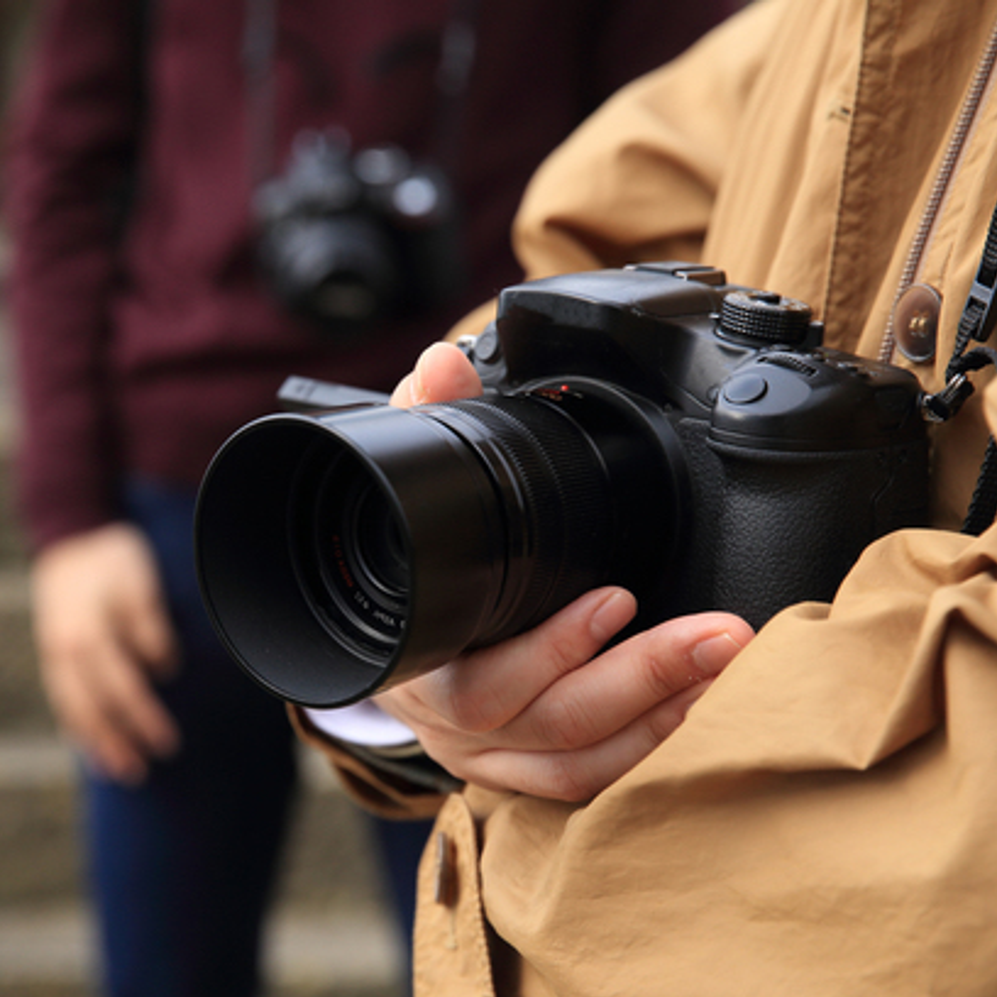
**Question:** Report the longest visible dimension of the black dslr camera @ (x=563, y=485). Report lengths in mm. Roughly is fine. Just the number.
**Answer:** 191

